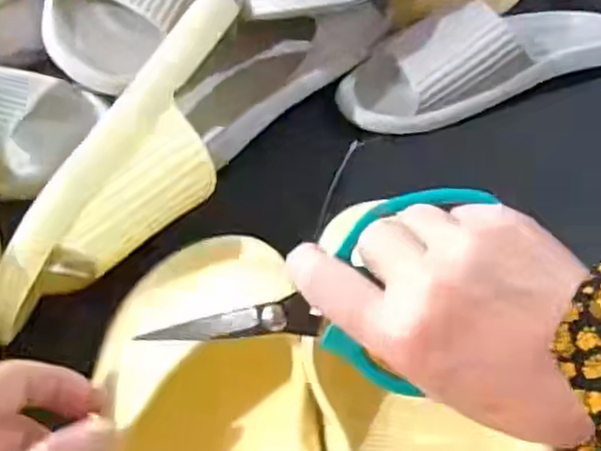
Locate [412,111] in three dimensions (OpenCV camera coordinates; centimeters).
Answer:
(8.5, -8.7, 52.3)

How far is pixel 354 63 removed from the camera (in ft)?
1.870

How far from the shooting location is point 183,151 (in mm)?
404

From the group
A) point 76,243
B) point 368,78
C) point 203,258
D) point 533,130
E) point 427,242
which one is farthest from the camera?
point 533,130

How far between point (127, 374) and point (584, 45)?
44.6 cm

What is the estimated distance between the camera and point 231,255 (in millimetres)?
414

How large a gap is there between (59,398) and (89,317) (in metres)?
0.124

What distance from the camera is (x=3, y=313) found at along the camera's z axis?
1.163 ft

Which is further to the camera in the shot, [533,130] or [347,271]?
[533,130]

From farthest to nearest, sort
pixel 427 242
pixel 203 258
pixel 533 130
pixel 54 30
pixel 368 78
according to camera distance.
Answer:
1. pixel 533 130
2. pixel 368 78
3. pixel 54 30
4. pixel 203 258
5. pixel 427 242

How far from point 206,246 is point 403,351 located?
7.93 inches

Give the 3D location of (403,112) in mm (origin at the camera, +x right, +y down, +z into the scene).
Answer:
(78, -86, 524)

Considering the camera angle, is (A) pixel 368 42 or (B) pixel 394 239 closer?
(B) pixel 394 239

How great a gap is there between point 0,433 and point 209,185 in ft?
0.545

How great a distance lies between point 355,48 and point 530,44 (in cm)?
15.1

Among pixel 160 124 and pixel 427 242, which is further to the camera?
pixel 160 124

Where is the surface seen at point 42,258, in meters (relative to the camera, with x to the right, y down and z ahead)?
(-0.122, 0.014, 0.360)

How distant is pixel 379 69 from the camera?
59.0 cm

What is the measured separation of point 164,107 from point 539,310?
9.91 inches

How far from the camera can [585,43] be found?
563 mm

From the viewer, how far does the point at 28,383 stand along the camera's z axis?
1.042 ft

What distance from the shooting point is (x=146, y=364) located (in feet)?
1.141

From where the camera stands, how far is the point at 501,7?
59.8 centimetres
